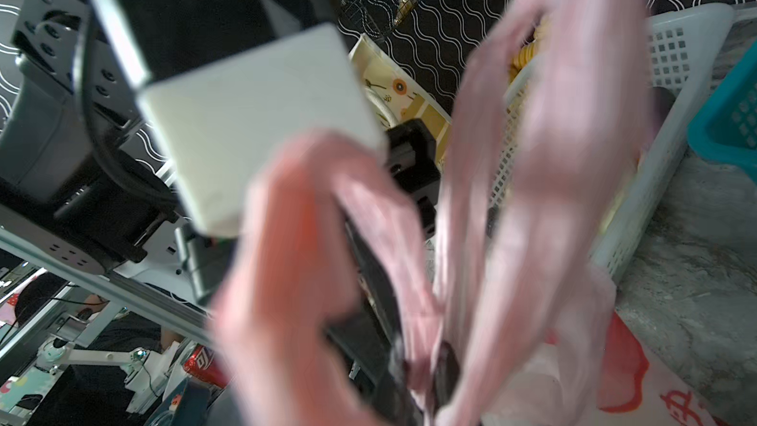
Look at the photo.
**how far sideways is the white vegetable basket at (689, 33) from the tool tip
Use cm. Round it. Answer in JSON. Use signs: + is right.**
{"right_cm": 30}

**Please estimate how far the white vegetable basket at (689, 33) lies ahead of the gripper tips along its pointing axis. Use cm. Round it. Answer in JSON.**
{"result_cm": 32}

